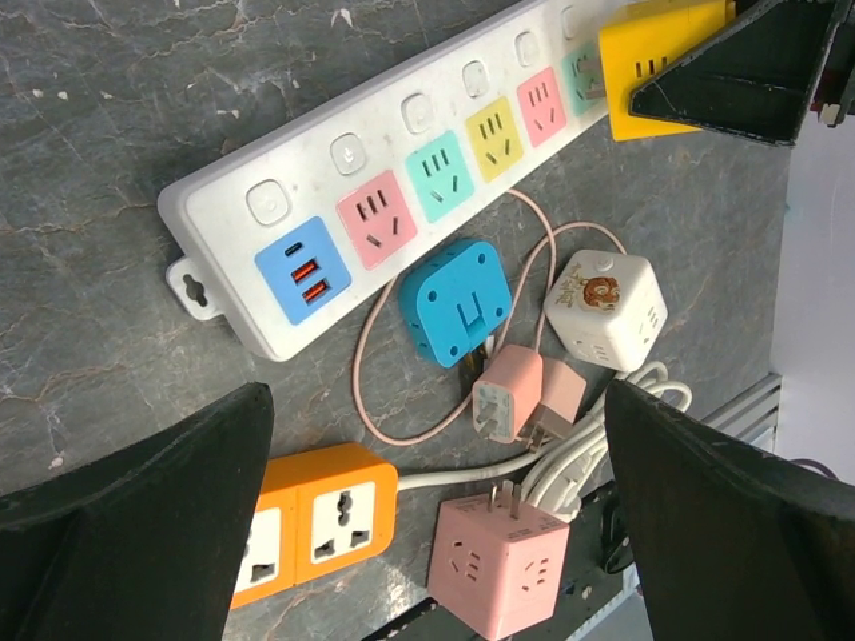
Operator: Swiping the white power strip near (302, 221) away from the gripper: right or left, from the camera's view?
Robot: Left.
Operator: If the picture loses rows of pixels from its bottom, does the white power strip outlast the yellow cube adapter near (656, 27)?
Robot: No.
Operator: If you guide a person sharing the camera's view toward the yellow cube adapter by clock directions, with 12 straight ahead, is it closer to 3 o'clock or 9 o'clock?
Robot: 3 o'clock.
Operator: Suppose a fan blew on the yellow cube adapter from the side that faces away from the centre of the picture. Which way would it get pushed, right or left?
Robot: Left.
